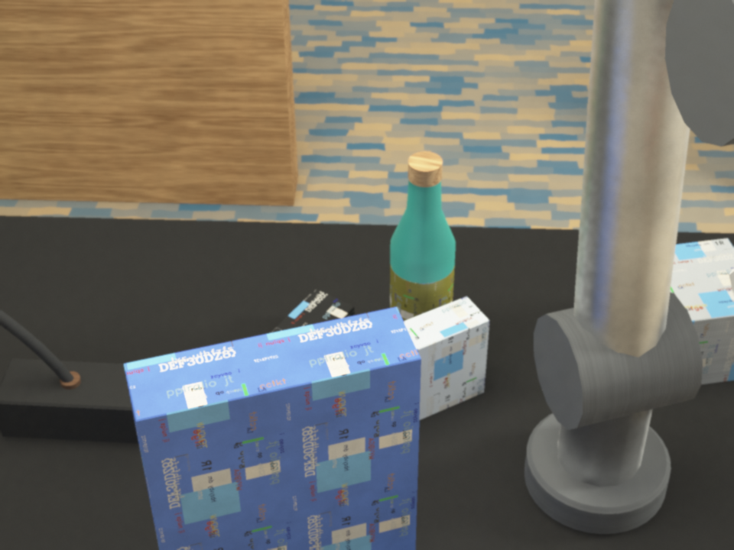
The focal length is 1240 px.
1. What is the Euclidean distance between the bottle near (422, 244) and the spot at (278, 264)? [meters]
0.26
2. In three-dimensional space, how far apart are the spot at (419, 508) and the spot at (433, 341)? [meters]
0.15
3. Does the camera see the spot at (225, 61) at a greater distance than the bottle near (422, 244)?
yes
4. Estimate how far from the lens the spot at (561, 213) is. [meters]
2.45
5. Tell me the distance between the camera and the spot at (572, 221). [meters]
2.43
